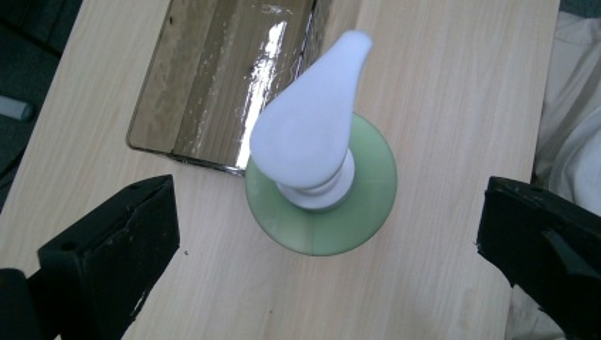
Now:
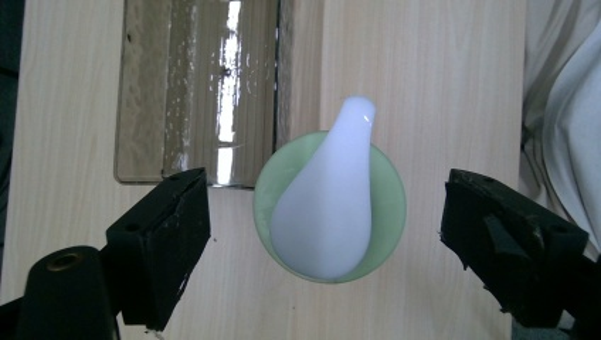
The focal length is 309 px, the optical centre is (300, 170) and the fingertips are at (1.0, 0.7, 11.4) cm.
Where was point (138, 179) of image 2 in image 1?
[148, 148]
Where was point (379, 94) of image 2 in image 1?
[394, 114]
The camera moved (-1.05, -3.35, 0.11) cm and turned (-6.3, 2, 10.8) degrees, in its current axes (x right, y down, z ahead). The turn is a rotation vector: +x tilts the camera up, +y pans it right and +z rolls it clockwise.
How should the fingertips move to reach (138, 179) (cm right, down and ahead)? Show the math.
Match in image 1: (148, 148)
Lens distortion: small
Without the rotation = (148, 148) rotated by (6.3, -2, -10.8) degrees = (128, 144)
Disparity in y = 144 - 179 = -35 px
Pixels from centre = 144 - 170 = -26 px
Depth = (focal length × move down - pixels from centre × move ahead) / disparity = (309 × (-3.35) - (-26) × 0.11) / (-35) = (-1035.15 - (-2.86)) / (-35) = -1032.29 / (-35) = 29.5 cm
Right of the camera = (x - centre x) × depth / focal length = (138 - 300) × 29.5 / 309 = -15.5 cm
Down from the camera = (y - centre y) × depth / focal length = (179 - 170) × 29.5 / 309 = 0.9 cm
Offset = (right, down, depth) - fingertips = (-15.5, 0.9, 29.5) - (1.0, 0.7, 11.4) = (-16.5, 0.2, 18.1) cm
Between the fingers? no
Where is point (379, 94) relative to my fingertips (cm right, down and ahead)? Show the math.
Match in image 1: (394, 114)
Lens distortion: small
Without the rotation = (394, 114) rotated by (6.3, -2, -10.8) degrees = (369, 63)
Disparity in y = 63 - 94 = -31 px
Pixels from centre = 63 - 170 = -107 px
Depth = (focal length × move down - pixels from centre × move ahead) / disparity = (309 × (-3.35) - (-107) × 0.11) / (-31) = (-1035.15 - (-11.77)) / (-31) = -1023.38 / (-31) = 33.0 cm
Right of the camera = (x - centre x) × depth / focal length = (379 - 300) × 33.0 / 309 = 8.4 cm
Down from the camera = (y - centre y) × depth / focal length = (94 - 170) × 33.0 / 309 = -8.1 cm
Offset = (right, down, depth) - fingertips = (8.4, -8.1, 33.0) - (1.0, 0.7, 11.4) = (7.4, -8.8, 21.6) cm
Between the fingers? no
